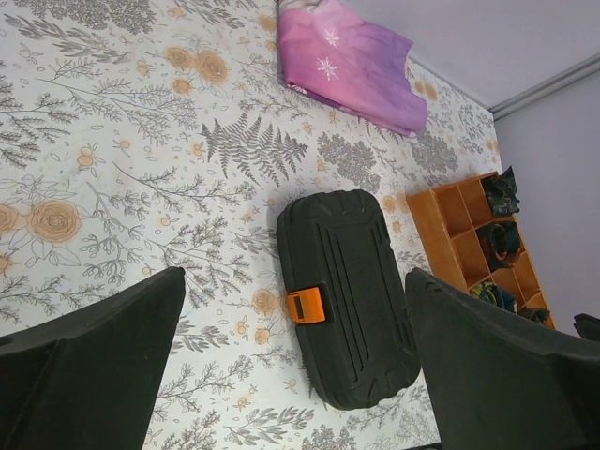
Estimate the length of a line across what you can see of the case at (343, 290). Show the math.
True size ~ 24.1 cm
Edge pixels: (322, 193), (370, 406)
Size in pixels = sqrt((370 - 322)**2 + (406 - 193)**2) = 218 px
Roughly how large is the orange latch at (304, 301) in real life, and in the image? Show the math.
True size ~ 3.6 cm
Edge pixels: (302, 289), (309, 322)
Size in pixels = sqrt((309 - 302)**2 + (322 - 289)**2) = 34 px
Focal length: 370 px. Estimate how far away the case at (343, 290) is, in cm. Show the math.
Depth = focal length * true size / size in pixels = 370 * 24.1 / 218 = 40.9 cm
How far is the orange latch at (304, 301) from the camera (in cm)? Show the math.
Depth = focal length * true size / size in pixels = 370 * 3.6 / 34 = 39.2 cm
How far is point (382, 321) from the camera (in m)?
0.427
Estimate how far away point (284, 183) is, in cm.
47.8
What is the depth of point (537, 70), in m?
0.818
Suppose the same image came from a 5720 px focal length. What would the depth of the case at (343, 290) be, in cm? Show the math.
Depth = focal length * true size / size in pixels = 5720 * 24.1 / 218 = 632.3 cm
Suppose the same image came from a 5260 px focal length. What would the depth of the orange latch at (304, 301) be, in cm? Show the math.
Depth = focal length * true size / size in pixels = 5260 * 3.6 / 34 = 556.9 cm
